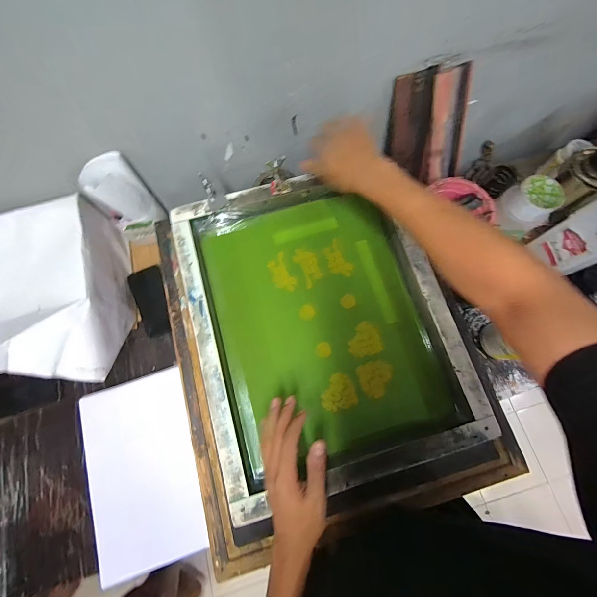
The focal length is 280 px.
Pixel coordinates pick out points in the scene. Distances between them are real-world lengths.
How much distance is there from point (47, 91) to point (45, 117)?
0.258 ft

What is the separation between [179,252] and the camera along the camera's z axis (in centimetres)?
48.2

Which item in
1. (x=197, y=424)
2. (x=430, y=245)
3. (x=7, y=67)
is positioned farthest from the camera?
(x=7, y=67)

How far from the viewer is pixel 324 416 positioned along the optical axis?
1.501 feet

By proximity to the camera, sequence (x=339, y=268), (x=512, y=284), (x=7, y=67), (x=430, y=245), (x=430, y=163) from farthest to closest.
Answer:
(x=7, y=67)
(x=430, y=163)
(x=339, y=268)
(x=430, y=245)
(x=512, y=284)

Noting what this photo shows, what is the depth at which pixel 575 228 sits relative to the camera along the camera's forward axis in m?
0.565

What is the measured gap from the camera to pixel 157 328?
66.8 cm

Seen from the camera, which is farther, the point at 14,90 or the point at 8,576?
the point at 14,90

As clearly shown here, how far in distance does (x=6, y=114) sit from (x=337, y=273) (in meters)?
1.118

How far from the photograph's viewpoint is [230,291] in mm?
510

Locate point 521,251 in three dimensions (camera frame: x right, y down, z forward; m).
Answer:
(0.211, -0.045, 0.266)

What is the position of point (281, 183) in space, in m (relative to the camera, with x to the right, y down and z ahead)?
(-0.031, -0.210, 0.513)

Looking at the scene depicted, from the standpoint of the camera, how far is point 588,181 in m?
0.603

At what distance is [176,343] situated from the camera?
0.490m

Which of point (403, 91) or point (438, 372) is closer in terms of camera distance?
point (438, 372)

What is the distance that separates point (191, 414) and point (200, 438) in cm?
3.9

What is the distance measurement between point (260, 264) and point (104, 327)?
1.068 feet

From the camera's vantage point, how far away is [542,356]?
232 mm

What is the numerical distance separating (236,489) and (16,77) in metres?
1.283

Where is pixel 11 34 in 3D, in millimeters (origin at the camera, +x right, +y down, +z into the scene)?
(-811, -746, 793)

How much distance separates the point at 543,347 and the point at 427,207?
0.587ft

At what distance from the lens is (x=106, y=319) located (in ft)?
1.811
